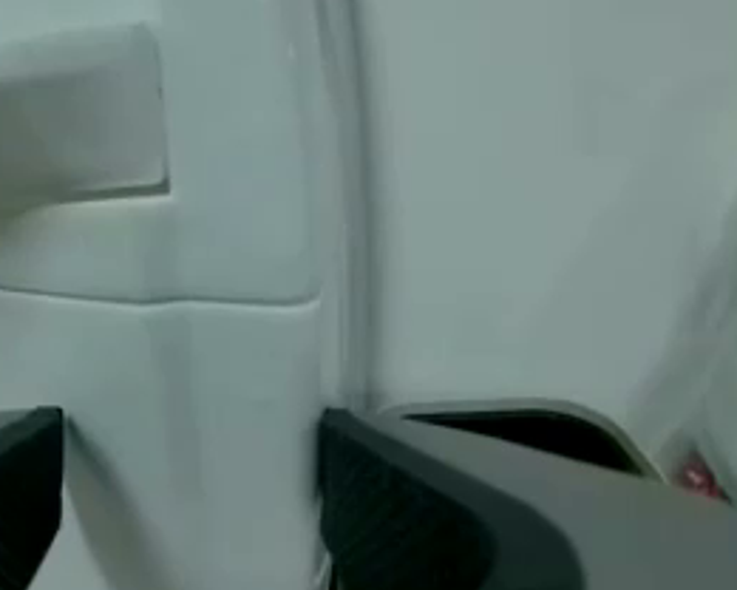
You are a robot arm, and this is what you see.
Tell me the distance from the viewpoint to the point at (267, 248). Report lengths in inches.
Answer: Around 3.5 inches.
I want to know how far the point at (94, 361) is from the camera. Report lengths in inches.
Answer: Around 3.3 inches.
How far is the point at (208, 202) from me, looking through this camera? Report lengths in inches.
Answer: Around 3.2 inches.
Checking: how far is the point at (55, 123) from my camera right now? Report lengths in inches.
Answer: Around 2.5 inches.
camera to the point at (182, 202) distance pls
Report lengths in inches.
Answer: Around 3.1 inches.
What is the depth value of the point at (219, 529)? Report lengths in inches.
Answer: Around 3.9 inches.
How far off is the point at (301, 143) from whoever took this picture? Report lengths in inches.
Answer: Around 3.1 inches.
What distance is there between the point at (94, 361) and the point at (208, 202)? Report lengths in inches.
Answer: Around 1.8 inches.
